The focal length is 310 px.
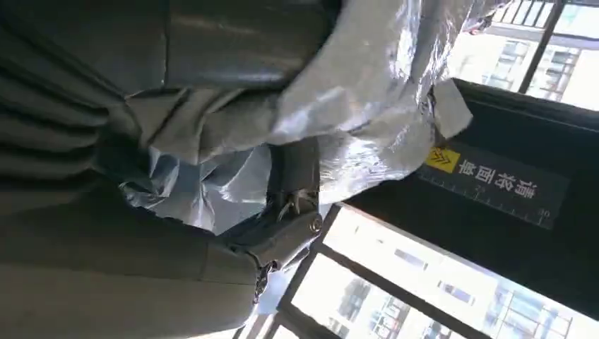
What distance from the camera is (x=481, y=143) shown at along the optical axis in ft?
1.034

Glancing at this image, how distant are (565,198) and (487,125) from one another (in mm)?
96

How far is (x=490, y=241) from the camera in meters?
0.283

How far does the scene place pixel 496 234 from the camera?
28.3cm

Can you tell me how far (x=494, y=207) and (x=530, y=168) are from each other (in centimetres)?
5.2

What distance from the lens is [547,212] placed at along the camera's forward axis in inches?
10.87

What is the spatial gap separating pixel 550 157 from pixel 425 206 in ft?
0.406

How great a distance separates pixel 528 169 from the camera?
0.958 ft

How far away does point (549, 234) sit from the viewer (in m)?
0.271

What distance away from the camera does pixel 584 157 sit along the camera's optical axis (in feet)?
0.918

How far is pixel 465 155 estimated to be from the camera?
0.316m

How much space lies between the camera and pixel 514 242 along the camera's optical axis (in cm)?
27.7

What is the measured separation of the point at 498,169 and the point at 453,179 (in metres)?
0.042

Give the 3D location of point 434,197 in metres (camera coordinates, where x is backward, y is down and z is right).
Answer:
(-0.311, 0.026, 0.136)

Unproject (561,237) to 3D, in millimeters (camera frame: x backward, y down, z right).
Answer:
(-267, 59, 231)

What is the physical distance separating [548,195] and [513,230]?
0.046 meters

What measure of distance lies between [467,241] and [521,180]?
0.258 feet

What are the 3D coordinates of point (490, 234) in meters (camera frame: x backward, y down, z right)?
(-0.284, 0.059, 0.178)
